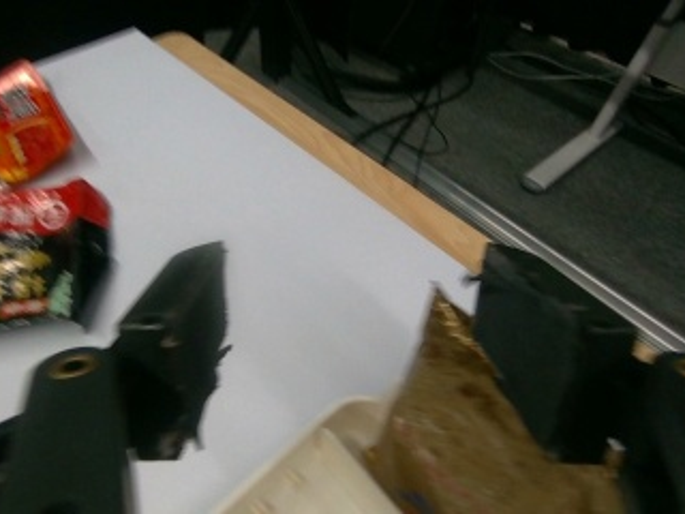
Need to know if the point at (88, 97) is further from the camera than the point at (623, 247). No.
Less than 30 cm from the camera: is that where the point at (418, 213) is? No.
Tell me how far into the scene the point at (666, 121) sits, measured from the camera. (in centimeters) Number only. 169.1
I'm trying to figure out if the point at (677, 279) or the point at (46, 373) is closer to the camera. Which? point at (46, 373)
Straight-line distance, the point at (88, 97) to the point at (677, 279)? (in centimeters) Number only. 140.0
